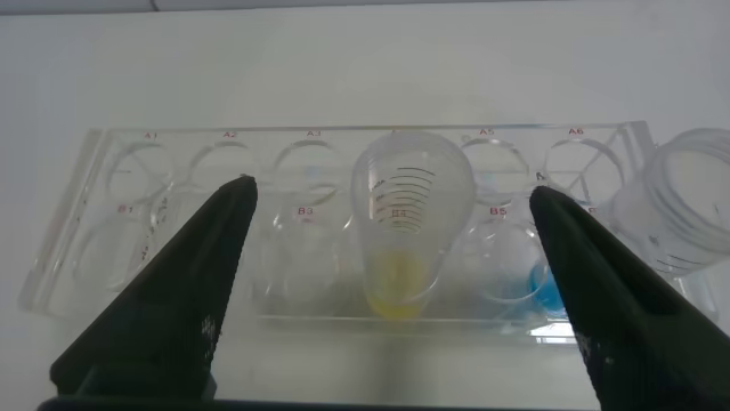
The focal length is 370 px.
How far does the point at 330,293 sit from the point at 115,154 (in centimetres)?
17.4

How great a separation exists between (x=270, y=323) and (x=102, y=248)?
0.115 metres

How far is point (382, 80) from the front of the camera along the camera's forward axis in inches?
10.41

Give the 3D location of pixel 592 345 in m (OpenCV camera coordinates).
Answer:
(0.054, 0.032, 0.086)

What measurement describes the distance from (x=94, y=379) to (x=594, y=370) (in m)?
0.102

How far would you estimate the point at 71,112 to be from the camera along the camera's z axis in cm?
26.3

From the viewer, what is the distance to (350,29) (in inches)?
11.37

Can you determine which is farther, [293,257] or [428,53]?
[428,53]

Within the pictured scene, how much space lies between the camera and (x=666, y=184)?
0.089 m

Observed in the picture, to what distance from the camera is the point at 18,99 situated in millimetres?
271

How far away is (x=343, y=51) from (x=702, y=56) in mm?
255

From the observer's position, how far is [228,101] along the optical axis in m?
0.261

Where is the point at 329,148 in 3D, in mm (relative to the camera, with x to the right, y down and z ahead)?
(-20, -37, 227)

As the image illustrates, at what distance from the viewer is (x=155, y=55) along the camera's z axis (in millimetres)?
285

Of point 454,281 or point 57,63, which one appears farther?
point 57,63

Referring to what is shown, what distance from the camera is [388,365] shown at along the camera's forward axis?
7.13 inches

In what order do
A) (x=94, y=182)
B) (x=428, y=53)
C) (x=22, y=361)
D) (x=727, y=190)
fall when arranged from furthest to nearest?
1. (x=428, y=53)
2. (x=94, y=182)
3. (x=22, y=361)
4. (x=727, y=190)

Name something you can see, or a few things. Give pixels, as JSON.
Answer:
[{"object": "yellow tube", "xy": [398, 233]}]
